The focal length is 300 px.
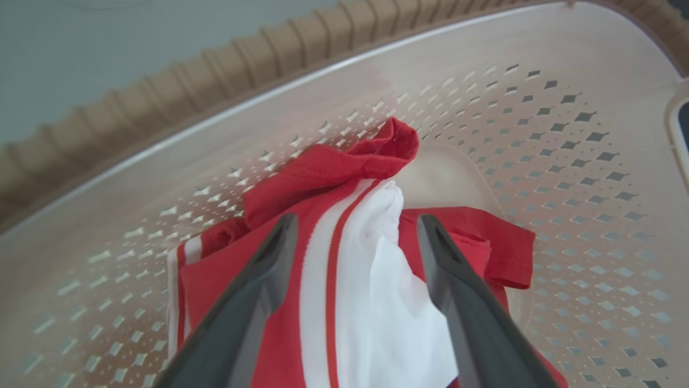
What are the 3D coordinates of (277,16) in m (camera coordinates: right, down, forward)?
(-0.052, -0.141, 0.242)

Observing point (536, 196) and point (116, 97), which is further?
point (536, 196)

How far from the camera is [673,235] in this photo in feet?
0.460

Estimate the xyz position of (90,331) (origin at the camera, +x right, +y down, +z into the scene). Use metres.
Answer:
(-0.112, 0.061, 0.127)

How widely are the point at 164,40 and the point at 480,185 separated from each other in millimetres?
262

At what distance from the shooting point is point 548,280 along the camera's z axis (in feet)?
0.695

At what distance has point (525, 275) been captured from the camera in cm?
20.6

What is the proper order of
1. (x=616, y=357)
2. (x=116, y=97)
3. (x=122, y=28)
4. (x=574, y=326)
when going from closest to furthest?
(x=116, y=97) < (x=616, y=357) < (x=574, y=326) < (x=122, y=28)

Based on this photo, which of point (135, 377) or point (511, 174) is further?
point (511, 174)

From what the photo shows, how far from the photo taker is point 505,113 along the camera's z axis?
0.608ft

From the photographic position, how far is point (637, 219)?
15.3 centimetres

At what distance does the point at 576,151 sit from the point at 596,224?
50mm

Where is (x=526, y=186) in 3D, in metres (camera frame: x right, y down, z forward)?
(0.133, -0.006, 0.204)

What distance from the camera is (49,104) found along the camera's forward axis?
199 millimetres

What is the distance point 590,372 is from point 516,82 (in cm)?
18.4

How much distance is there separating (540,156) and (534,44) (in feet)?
0.248

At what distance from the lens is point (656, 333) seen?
0.478 ft

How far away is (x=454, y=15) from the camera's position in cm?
11.3

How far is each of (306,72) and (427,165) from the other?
154 mm

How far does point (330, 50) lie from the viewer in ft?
0.330

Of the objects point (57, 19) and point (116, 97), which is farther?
point (57, 19)

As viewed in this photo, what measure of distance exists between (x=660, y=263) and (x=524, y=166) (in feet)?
0.310

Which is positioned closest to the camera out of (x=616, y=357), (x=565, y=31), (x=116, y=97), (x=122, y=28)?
(x=116, y=97)
